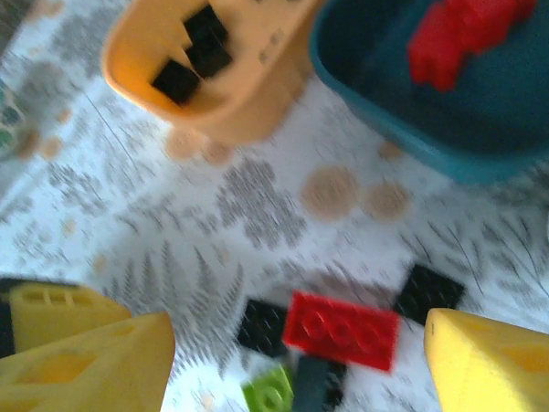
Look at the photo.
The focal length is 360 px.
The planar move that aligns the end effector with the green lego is 0.7 in to the left and 5.3 in down.
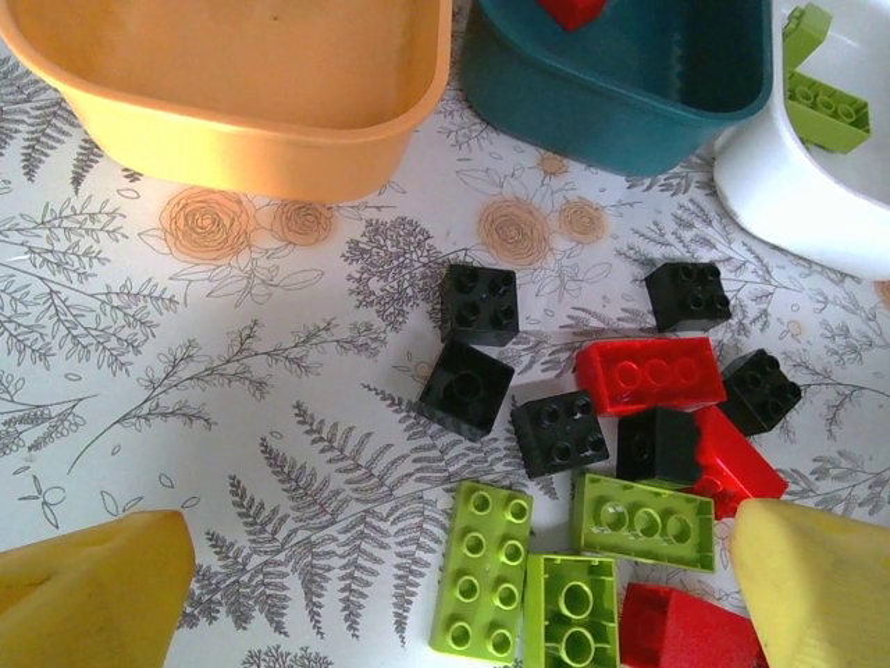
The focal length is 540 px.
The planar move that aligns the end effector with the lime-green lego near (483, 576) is 0.4 in to the right and 4.1 in down.
